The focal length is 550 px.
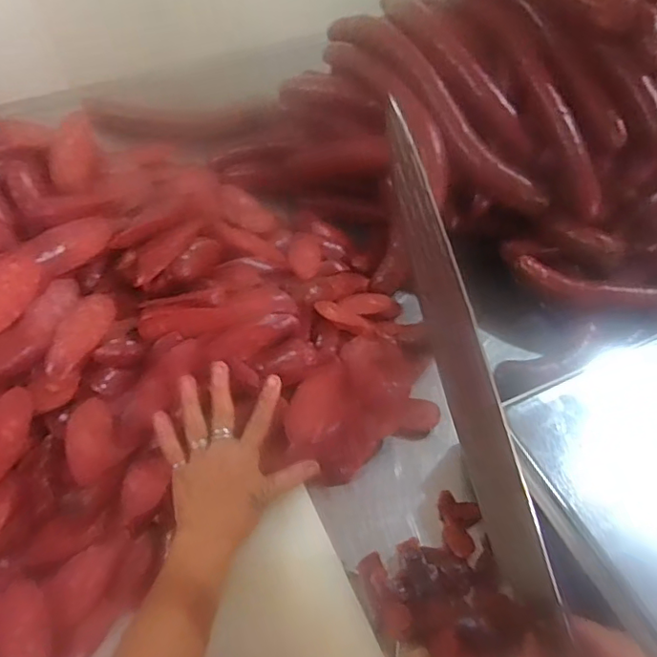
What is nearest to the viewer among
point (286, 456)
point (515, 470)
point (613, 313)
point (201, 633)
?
point (515, 470)

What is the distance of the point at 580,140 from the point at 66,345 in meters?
0.55

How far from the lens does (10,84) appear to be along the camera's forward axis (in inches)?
87.30

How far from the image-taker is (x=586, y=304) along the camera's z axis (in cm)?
61.4

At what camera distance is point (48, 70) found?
2.22 m

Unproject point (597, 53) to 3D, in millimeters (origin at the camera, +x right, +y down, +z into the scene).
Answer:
(289, -289, 624)

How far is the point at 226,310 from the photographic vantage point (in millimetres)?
512

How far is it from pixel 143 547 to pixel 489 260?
1.680 feet

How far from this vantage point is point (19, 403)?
43.7 cm

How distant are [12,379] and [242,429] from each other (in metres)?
0.19

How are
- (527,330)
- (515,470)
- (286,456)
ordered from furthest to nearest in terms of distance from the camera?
(527,330)
(286,456)
(515,470)

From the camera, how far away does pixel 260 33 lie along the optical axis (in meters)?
2.42

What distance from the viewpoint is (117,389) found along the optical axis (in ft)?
1.57

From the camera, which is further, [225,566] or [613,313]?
[613,313]

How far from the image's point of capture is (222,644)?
16.53 inches

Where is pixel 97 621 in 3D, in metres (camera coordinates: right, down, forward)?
(-0.191, 0.244, 0.439)

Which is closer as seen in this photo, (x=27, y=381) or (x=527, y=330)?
(x=27, y=381)

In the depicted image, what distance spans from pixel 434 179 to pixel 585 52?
21.0cm

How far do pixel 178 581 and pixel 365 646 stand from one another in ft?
0.54

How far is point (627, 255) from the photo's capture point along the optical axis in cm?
67.9

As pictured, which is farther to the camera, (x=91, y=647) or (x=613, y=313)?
(x=613, y=313)

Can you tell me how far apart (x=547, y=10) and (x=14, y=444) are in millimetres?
694

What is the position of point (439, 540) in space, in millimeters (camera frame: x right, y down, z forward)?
(105, 201, 496)
